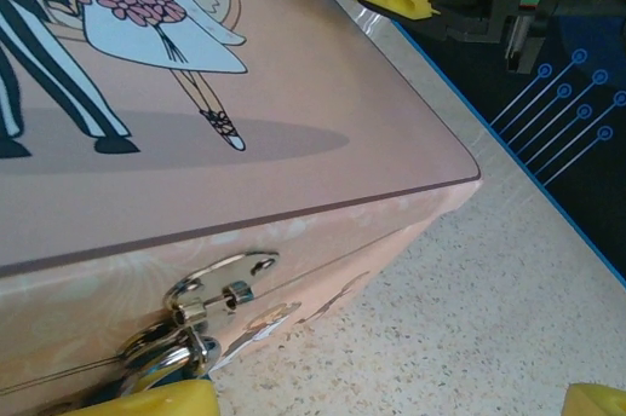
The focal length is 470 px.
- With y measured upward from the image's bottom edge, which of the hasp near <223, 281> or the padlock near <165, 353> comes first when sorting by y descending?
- the hasp
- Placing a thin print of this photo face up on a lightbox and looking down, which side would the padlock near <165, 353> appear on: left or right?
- left
